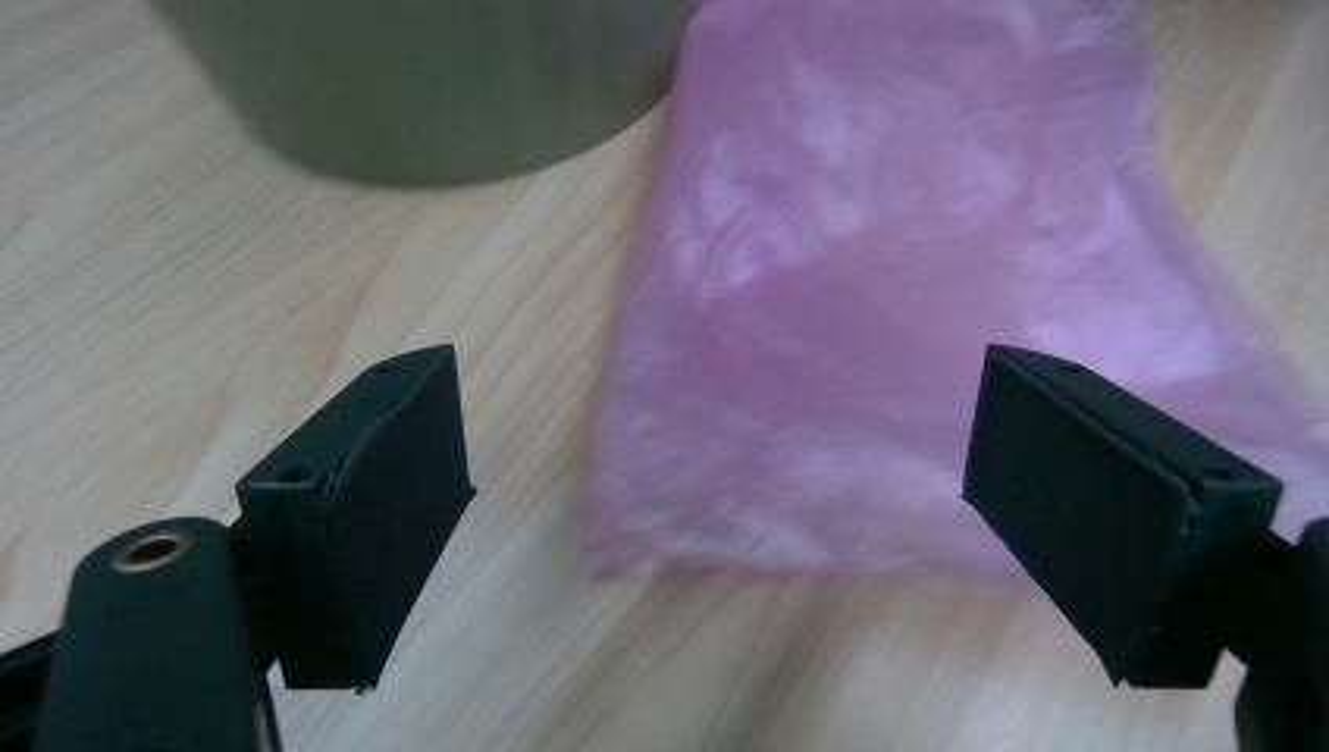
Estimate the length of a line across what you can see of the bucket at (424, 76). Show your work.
Real span ≈ 12.6 cm
Edges: (224, 94), (659, 94)
Span in pixels = 659 - 224 = 435 px
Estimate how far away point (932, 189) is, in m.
0.19
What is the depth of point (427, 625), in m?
0.14
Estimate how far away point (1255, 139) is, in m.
0.21
